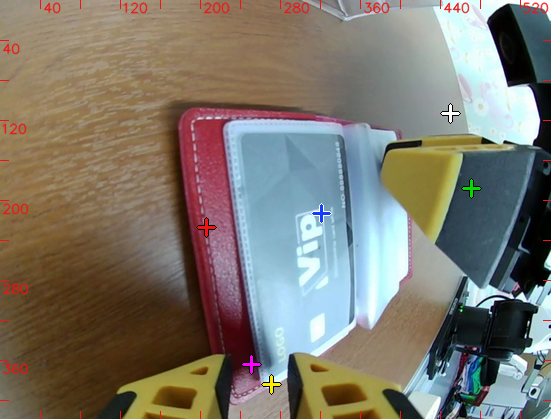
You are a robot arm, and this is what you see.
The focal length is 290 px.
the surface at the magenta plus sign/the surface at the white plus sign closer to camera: the surface at the magenta plus sign
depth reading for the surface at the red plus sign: 3.2 inches
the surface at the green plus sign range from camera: 3.2 inches
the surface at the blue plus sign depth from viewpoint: 4.2 inches
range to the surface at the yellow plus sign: 3.7 inches
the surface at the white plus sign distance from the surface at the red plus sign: 15.4 inches
